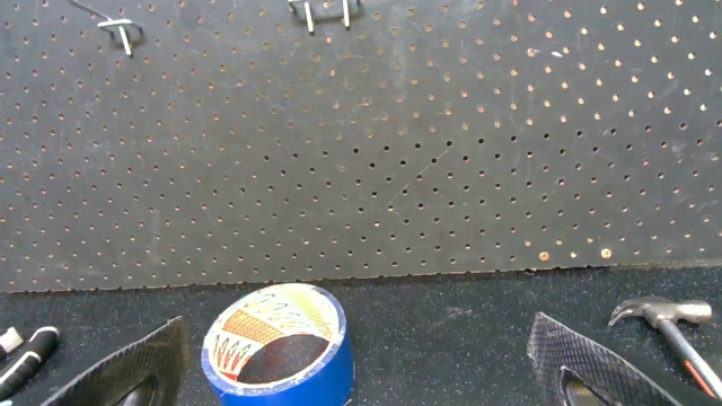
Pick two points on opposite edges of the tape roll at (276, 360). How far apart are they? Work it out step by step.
True size ~ 9.1 cm
Edge pixels: (203, 344), (350, 344)
Size in the image = 350 - 203 = 147 px
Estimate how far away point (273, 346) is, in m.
0.285
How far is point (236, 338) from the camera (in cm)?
25.9
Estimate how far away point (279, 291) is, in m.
0.270
